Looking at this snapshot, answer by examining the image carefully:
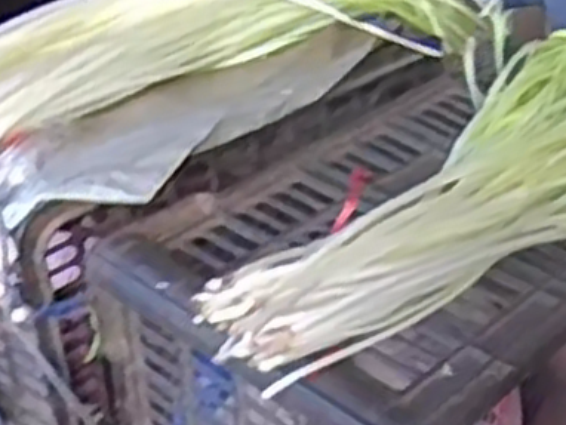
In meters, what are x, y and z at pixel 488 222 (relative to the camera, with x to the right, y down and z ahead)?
(0.139, 0.007, 0.711)

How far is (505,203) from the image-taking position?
2.376 ft

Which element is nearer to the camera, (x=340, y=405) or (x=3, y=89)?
(x=340, y=405)

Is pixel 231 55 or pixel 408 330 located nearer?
pixel 408 330

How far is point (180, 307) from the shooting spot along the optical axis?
2.188 ft

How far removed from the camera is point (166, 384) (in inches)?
29.49

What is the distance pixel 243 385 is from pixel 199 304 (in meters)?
0.06

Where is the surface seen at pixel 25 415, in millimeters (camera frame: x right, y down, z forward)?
(-202, 161, 875)

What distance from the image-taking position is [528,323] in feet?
2.16

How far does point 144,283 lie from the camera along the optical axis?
0.69 meters

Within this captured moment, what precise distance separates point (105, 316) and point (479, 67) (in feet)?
1.28

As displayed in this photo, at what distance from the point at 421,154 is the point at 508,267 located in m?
0.16

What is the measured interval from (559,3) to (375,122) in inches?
21.90

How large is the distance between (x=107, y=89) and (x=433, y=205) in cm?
30.4

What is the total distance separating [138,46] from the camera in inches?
35.83

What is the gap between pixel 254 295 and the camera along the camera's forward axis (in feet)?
2.11

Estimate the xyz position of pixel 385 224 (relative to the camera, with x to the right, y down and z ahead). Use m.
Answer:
(0.068, 0.008, 0.693)

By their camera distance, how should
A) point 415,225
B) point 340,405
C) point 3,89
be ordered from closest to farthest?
point 340,405
point 415,225
point 3,89

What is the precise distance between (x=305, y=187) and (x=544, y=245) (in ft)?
0.60

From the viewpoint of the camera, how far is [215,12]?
3.091ft

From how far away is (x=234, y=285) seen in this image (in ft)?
2.13

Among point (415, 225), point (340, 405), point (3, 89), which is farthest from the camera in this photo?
point (3, 89)

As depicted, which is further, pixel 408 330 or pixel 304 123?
pixel 304 123
